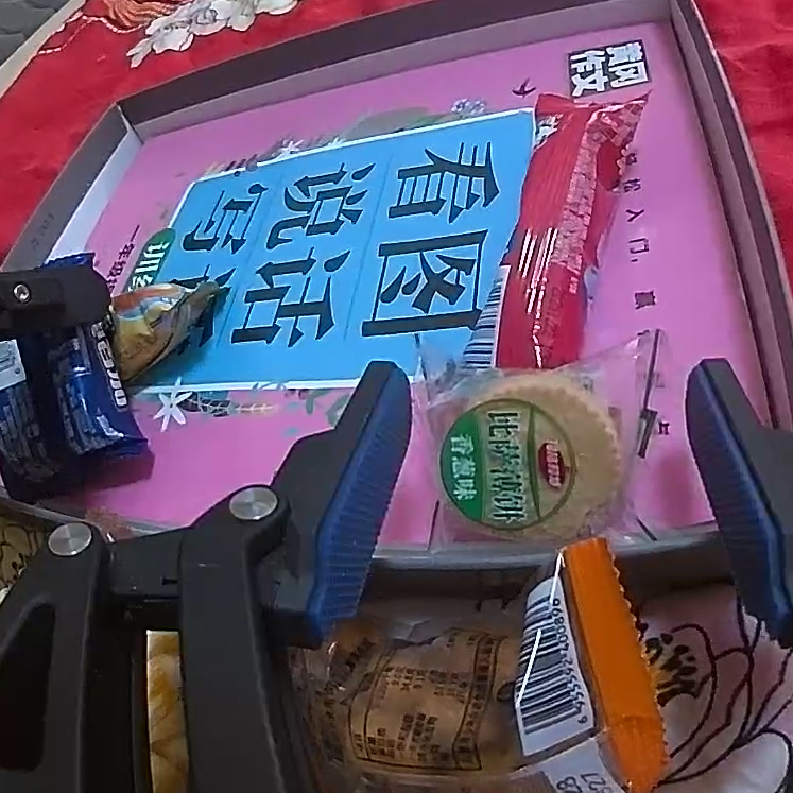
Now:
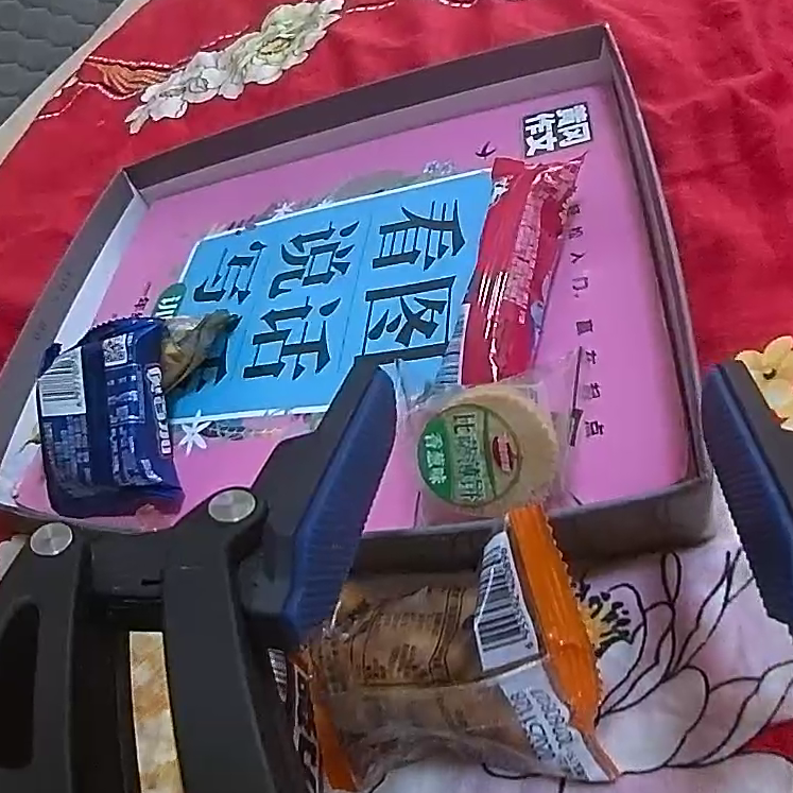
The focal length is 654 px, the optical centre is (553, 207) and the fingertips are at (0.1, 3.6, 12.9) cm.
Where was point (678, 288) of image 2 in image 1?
[780, 257]
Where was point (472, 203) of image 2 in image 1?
[509, 146]
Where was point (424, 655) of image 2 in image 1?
[446, 732]
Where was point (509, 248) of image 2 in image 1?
[559, 200]
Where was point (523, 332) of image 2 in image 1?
[575, 304]
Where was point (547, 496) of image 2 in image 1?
[606, 519]
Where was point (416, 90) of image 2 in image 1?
[445, 20]
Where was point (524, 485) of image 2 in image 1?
[578, 504]
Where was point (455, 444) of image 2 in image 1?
[491, 449]
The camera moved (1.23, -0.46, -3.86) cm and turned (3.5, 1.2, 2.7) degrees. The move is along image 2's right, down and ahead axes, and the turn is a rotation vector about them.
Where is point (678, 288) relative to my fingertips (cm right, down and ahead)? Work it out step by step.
In image 1: (780, 257)
Lens distortion: small
Corrected for the turn = (780, 257) rotated by (-3.5, -1.2, -2.7) degrees = (769, 286)
Parallax in x = 769 - 678 = 91 px
Pixels from centre = 769 - 553 = 216 px
Depth = (focal length * move right - pixels from centre * move ahead) / parallax = (654 * 1.23 - 216 * (-3.86)) / 91 = (804.42 - (-833.76)) / 91 = 1638.18 / 91 = 18.0 cm
Right of the camera = (x - centre x) * depth / focal length = (678 - 553) * 18.0 / 654 = 3.4 cm
Down from the camera = (y - centre y) * depth / focal length = (288 - 207) * 18.0 / 654 = 2.2 cm
From the fingertips = (right, down, depth) - fingertips = (3.4, 2.2, 18.0) - (0.1, 3.6, 12.9) = (3.3, -1.4, 5.1) cm
Would the fingertips close on that exact spot? no
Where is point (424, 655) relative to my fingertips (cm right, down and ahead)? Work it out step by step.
In image 1: (446, 732)
Lens distortion: too large to triangulate
Depth: about 11.1 cm
Right of the camera: about -2.7 cm
Down from the camera: about 9.4 cm
From the fingertips = (right, down, depth) - fingertips = (-2.7, 9.4, 11.1) - (0.1, 3.6, 12.9) = (-2.8, 5.8, -1.8) cm
Would the fingertips close on that exact spot? no
